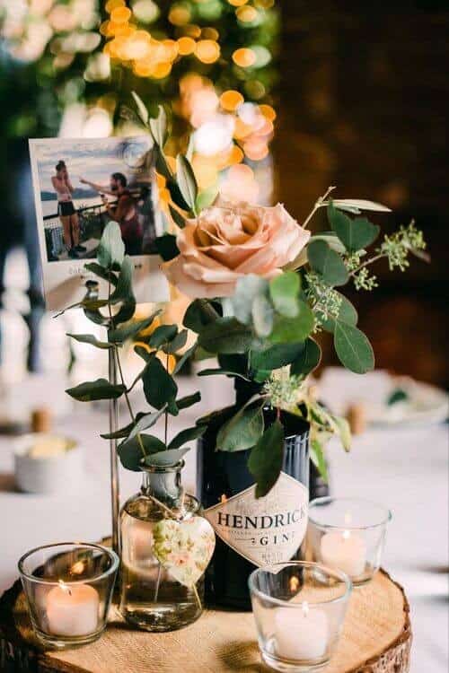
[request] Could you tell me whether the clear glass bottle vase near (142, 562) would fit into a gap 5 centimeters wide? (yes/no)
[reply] No
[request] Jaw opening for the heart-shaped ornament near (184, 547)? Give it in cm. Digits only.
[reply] 4.5
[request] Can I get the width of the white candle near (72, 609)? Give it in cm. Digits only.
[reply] 4.4
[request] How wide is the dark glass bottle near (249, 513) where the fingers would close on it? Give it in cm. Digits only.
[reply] 8.5
